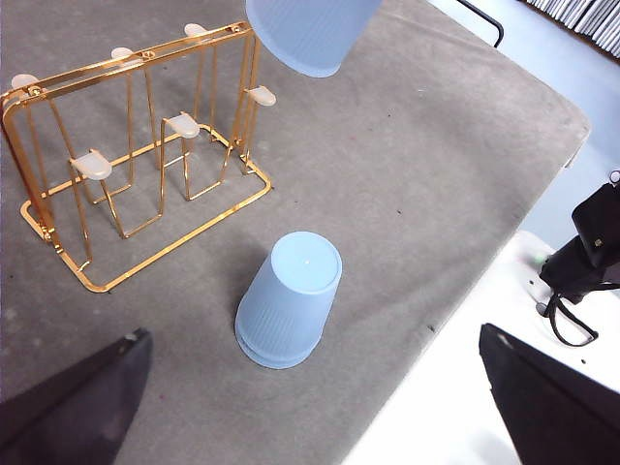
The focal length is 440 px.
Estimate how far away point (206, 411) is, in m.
0.379
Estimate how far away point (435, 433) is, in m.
0.421
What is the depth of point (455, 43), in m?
0.874
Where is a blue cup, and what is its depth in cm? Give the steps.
Location: (283, 312)
Opposite edges: (250, 286), (328, 313)
Span in pixels = sqrt((328 - 250)^2 + (313 - 286)^2) = 83 px
Actual span: about 7.1 cm
Depth = focal length * actual span / span in pixels = 440 * 7.1 / 83 = 37.6 cm
